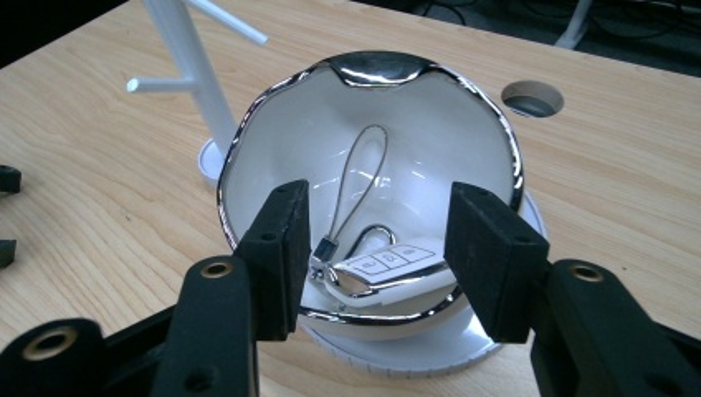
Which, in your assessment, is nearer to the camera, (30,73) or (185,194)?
(185,194)

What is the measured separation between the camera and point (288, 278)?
0.081m

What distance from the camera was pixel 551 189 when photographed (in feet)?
0.813

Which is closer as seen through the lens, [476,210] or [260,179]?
[476,210]

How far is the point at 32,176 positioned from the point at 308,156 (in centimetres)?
27.2

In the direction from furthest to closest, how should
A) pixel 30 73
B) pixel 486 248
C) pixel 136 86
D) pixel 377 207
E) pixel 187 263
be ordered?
pixel 30 73 > pixel 187 263 > pixel 377 207 > pixel 136 86 > pixel 486 248

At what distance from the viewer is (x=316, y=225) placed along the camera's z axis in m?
0.211

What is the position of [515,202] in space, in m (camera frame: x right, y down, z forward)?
(0.064, 0.001, 0.137)

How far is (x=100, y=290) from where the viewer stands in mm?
237

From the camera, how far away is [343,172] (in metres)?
0.213

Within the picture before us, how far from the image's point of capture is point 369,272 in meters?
0.164

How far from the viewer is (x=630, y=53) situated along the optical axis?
136.5 cm

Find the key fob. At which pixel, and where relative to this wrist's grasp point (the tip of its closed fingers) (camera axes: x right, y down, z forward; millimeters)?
(387, 267), offset (9, 23, 54)

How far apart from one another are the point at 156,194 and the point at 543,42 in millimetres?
1624

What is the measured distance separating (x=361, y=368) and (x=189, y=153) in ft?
0.746

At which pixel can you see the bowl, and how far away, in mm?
(280, 133), 192 mm

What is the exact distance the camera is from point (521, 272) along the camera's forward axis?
0.250 ft

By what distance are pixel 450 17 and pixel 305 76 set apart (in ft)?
5.662

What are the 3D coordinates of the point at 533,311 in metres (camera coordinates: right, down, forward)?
(0.040, 0.024, 0.077)
